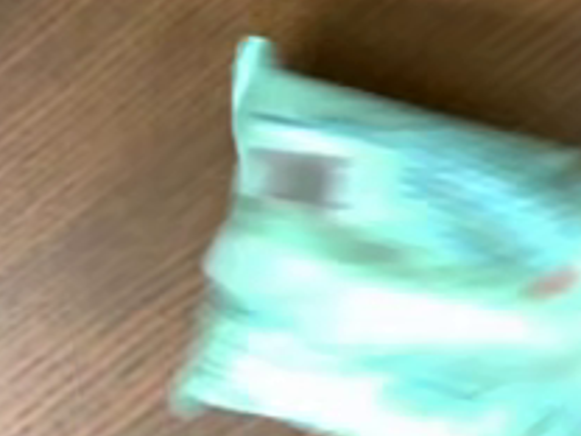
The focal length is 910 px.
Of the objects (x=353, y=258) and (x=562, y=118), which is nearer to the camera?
(x=353, y=258)

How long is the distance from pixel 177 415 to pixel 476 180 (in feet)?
0.351

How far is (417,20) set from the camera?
217 mm

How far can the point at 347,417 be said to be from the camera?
0.673 feet

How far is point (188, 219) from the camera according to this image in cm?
23.3

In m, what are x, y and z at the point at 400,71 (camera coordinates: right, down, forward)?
(0.027, -0.035, 0.220)

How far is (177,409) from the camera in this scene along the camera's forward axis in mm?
246

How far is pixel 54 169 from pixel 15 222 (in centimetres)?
1.7

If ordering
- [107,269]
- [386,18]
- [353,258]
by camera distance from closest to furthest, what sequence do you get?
[353,258] → [386,18] → [107,269]

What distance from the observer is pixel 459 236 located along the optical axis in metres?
0.194

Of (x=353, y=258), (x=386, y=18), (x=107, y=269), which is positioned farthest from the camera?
(x=107, y=269)

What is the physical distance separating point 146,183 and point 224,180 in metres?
0.019

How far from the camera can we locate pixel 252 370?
20.6 cm

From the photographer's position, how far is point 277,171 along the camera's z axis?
0.197 metres

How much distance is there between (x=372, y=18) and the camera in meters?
0.218

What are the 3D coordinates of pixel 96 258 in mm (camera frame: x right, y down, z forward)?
(-48, 11, 238)

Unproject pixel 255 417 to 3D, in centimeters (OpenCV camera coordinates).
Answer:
(-0.9, 5.4, 24.6)

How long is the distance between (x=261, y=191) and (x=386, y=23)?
53 millimetres

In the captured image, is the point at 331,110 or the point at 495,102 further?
the point at 495,102

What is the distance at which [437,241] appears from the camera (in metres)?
0.194

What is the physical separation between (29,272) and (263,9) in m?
0.089

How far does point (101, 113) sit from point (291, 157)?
57 millimetres
